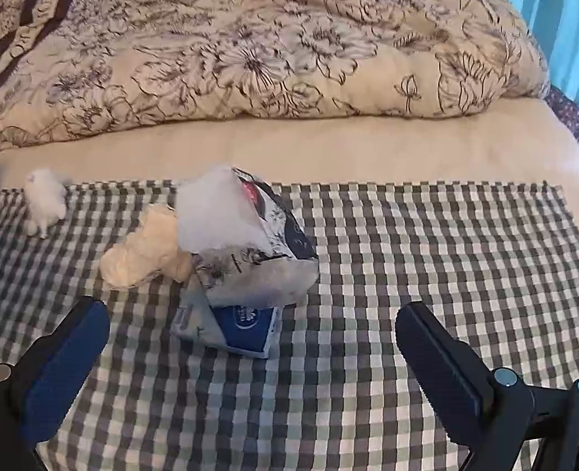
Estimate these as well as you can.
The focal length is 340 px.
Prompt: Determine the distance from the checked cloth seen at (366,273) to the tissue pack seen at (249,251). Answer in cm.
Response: 11.0

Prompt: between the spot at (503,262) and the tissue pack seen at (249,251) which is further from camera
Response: spot at (503,262)

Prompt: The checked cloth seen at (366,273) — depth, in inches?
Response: 11.1

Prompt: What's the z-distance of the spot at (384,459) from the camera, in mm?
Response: 189

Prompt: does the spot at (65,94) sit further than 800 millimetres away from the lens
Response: nope

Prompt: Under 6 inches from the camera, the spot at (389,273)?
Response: nope

